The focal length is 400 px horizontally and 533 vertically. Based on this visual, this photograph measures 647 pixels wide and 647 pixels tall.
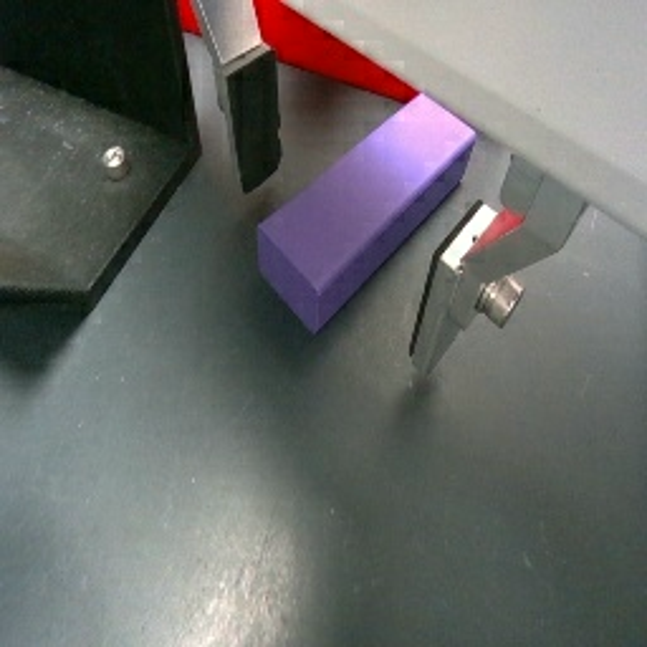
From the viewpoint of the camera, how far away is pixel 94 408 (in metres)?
0.132

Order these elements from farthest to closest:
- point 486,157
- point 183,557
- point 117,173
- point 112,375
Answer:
point 486,157, point 117,173, point 112,375, point 183,557

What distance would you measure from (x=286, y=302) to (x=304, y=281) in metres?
0.019

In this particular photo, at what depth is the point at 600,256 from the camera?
6.81 inches

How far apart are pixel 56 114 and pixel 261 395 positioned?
0.150 m

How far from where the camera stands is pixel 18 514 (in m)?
0.116

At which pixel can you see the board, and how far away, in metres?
[324, 54], 0.217 metres

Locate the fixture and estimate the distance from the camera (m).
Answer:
[77,178], 0.169 m

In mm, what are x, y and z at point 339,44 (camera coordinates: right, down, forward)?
(13, -112, 210)

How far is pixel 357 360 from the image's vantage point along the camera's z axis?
144 millimetres

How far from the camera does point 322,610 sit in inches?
4.29

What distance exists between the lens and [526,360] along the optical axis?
148 mm

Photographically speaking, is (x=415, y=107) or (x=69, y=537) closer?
(x=69, y=537)

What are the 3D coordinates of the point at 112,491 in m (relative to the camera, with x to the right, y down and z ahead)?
(-0.063, 0.039, 0.120)

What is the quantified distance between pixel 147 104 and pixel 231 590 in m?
0.156

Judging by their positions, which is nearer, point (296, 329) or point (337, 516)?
point (337, 516)

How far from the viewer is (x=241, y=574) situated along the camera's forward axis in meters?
0.112

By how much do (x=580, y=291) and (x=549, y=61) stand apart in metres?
0.132

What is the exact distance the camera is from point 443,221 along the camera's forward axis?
17.8cm
